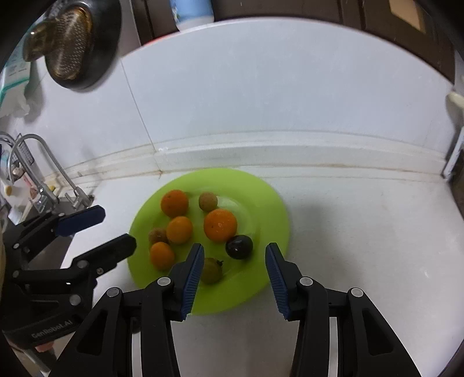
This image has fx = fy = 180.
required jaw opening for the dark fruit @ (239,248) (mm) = 30
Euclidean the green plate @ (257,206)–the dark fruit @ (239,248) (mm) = 72
